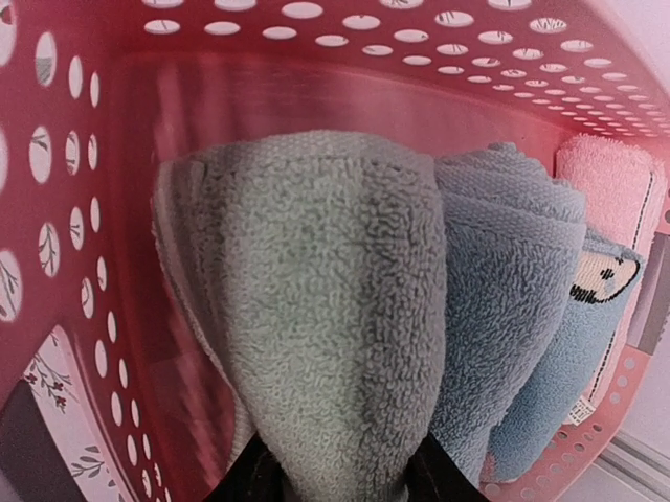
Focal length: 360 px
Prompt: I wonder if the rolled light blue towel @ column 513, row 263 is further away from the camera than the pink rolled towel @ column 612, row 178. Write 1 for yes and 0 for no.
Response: 0

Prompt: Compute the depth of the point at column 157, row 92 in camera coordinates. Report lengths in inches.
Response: It's roughly 3.4 in from the lens.

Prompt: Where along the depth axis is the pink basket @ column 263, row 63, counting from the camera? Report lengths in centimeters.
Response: Close to 9.7 cm.

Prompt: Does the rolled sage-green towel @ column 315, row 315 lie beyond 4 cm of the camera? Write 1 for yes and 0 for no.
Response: 1

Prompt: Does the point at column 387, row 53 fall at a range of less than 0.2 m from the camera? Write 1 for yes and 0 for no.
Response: 1

